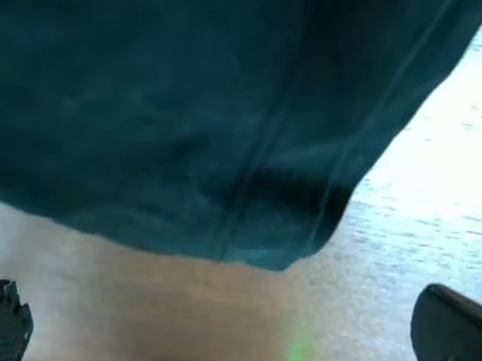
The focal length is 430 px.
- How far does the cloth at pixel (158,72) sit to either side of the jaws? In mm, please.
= left by 17
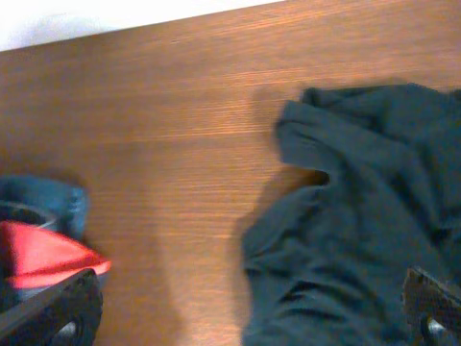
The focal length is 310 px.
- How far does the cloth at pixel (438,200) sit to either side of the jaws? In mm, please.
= right by 153
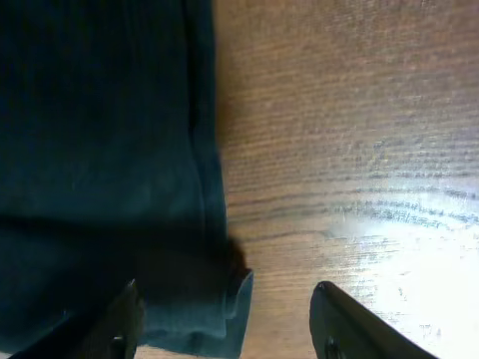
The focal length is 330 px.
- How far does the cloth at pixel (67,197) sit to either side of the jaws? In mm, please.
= left by 78
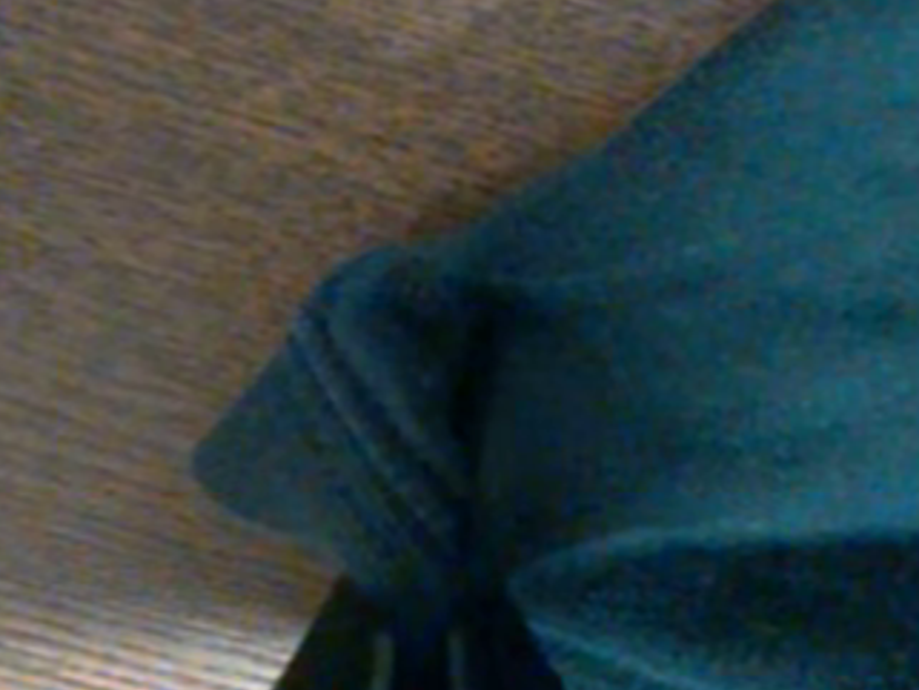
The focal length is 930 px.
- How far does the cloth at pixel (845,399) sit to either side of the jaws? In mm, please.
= right by 47
